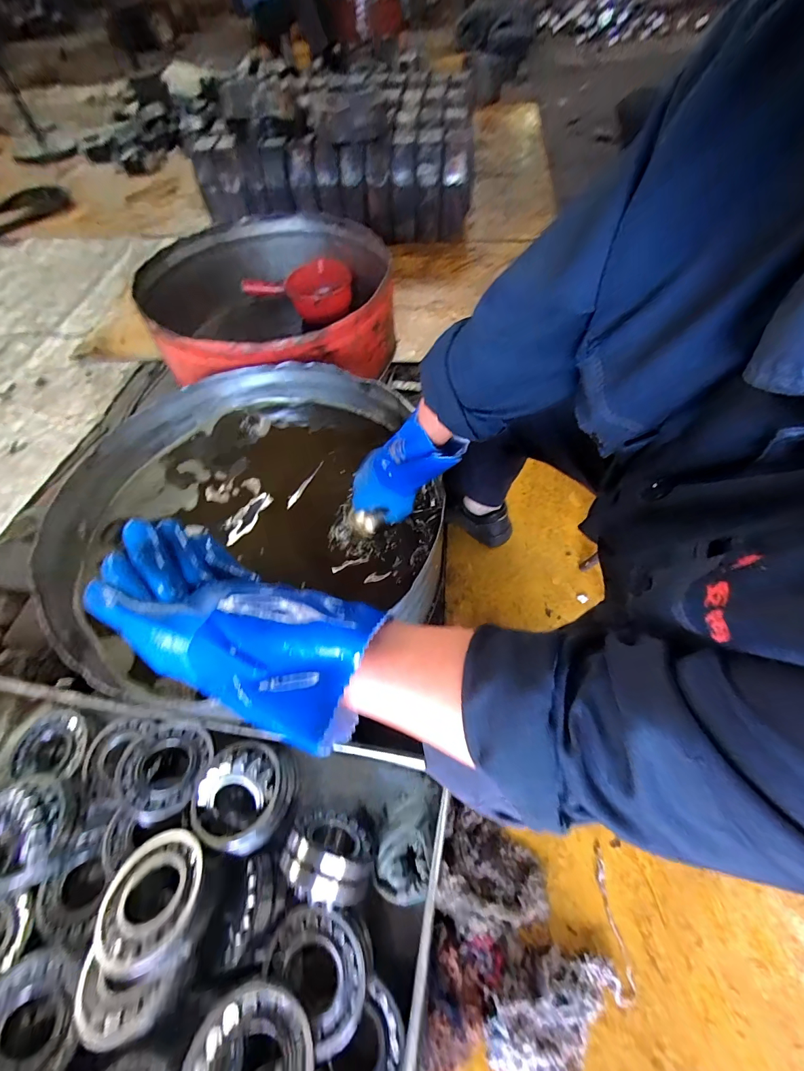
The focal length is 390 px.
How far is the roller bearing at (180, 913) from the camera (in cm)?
42.4
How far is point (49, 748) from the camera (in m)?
0.553
